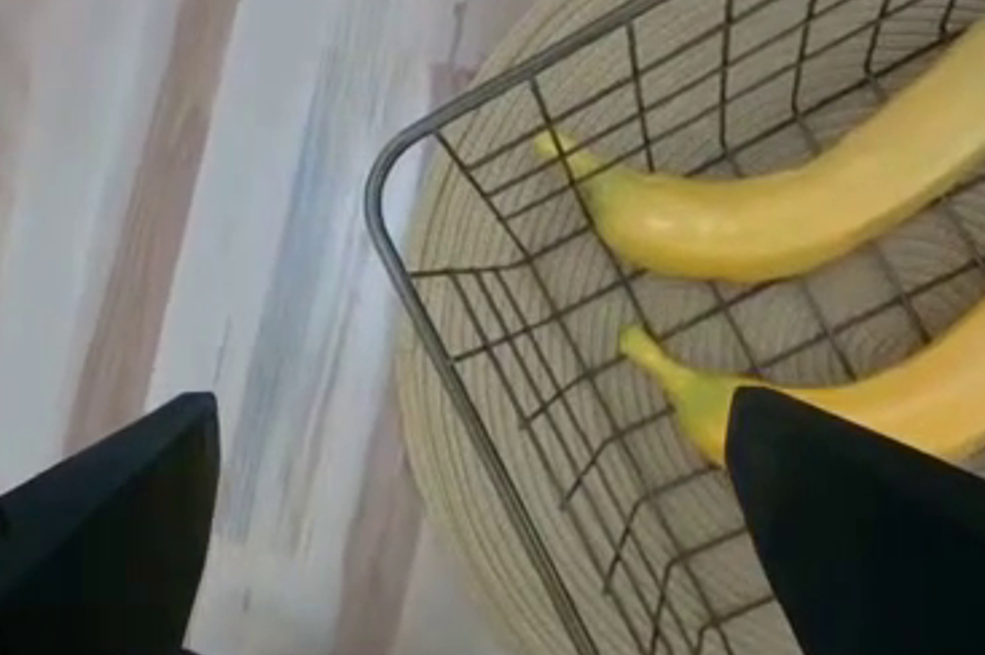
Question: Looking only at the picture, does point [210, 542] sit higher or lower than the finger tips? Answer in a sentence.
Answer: In the picture, point [210, 542] appears lower than the finger tips.

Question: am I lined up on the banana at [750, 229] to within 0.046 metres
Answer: no

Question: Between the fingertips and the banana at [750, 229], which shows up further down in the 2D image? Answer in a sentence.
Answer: The fingertips are further down in the 2D image.

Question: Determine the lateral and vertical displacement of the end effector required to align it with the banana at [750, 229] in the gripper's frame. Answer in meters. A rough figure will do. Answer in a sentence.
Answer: The in-plane displacement from the gripper axis to the banana at [750, 229] amounts to 0.11 metres right and 0.03 metres down.

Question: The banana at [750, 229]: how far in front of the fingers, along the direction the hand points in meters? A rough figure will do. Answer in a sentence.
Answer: The fingertips would draw level with the banana at [750, 229] after a forward move of 0.19 metres.

